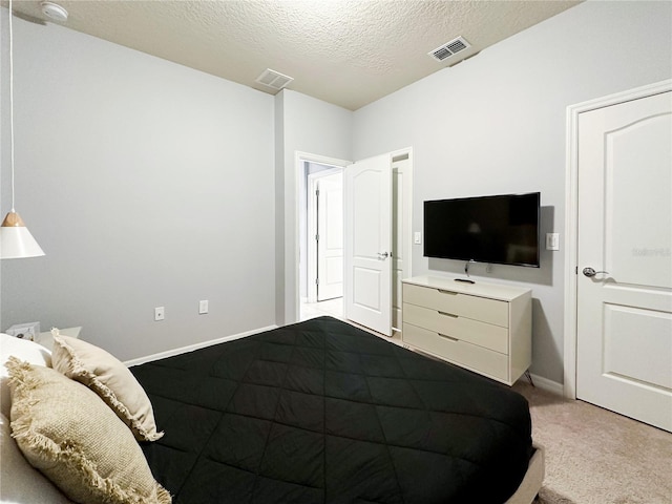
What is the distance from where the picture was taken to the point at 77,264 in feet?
7.86

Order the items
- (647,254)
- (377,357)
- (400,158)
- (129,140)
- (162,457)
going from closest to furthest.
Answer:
(162,457) < (377,357) < (647,254) < (129,140) < (400,158)

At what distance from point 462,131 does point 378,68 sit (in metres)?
1.00

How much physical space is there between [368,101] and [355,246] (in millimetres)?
1746

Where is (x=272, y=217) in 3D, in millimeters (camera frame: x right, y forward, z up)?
(-730, 3475, 392)

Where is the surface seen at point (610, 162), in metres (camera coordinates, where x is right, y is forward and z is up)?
(1.80, 1.98, 0.59)

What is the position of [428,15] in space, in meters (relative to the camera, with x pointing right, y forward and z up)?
(0.67, 2.17, 1.70)

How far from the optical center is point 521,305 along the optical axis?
221cm

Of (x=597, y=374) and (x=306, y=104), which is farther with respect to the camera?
(x=306, y=104)

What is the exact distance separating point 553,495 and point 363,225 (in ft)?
9.07

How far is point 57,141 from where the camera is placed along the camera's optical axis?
2.29 meters

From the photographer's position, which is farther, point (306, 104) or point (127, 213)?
point (306, 104)

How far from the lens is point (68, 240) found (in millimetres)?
2355

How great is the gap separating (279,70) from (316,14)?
0.87 meters

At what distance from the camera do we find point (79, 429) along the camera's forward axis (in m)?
0.66

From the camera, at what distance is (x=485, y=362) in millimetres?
2238

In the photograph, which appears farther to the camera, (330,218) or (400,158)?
(330,218)

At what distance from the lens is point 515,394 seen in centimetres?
130

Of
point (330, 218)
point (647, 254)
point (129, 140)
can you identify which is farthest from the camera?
point (330, 218)

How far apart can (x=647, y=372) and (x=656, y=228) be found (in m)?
0.89

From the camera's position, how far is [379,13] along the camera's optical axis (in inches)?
84.7

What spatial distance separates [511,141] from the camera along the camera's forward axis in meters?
2.45

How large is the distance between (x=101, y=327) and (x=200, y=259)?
0.95m
